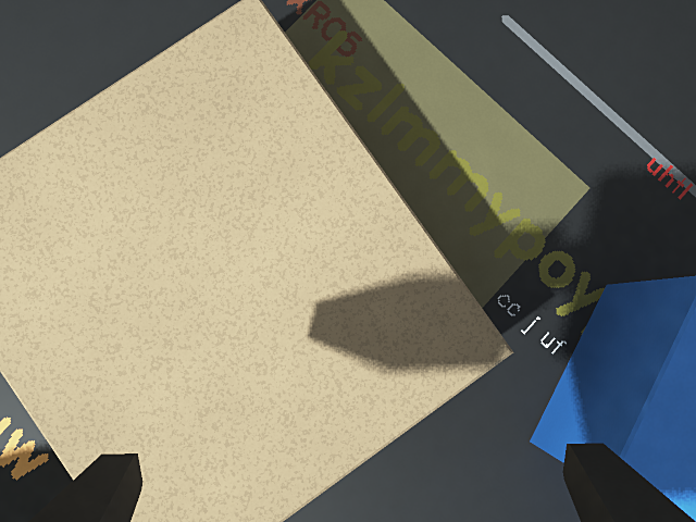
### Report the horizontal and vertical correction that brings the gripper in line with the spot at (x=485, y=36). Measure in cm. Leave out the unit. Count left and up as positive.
(-4.6, +6.6)

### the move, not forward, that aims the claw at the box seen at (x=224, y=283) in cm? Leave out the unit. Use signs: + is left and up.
(+3.3, +0.8)

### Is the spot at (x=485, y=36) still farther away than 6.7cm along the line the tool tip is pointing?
Yes

